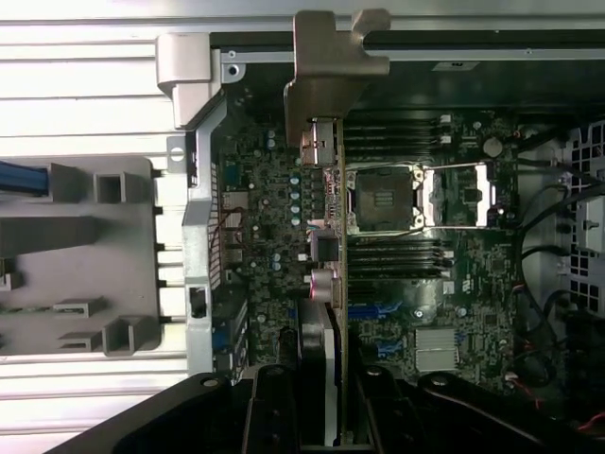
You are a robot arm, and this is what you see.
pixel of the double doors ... Can't see any double doors
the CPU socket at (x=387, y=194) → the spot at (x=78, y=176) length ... 0.325 m
